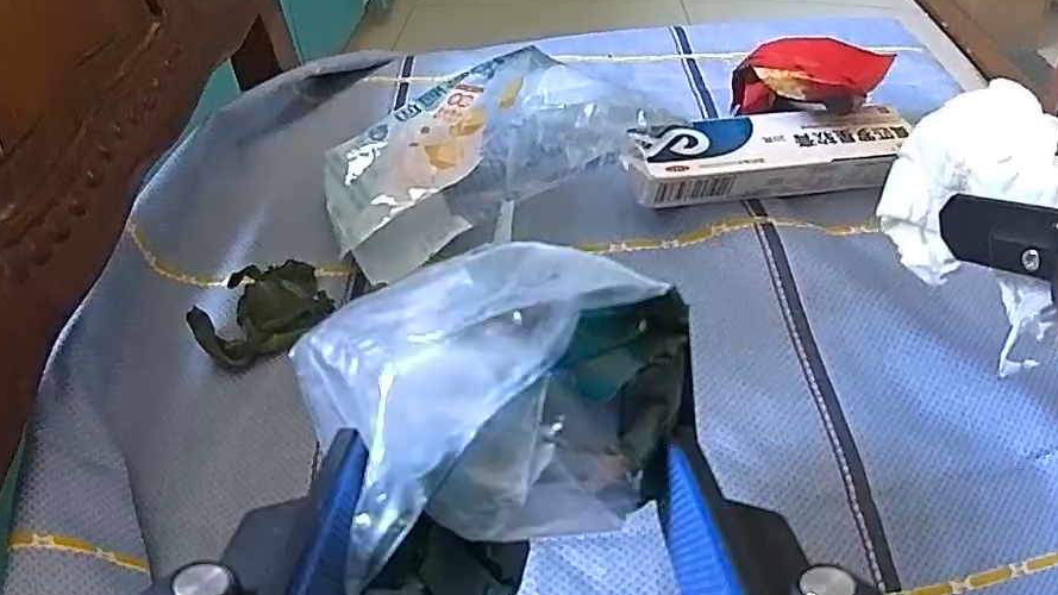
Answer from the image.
the plastic bag at (517, 124) tip-to-tip length (centimetres): 12.3
viewer distance to the plastic bag at (517, 124) (centimetres): 28.7
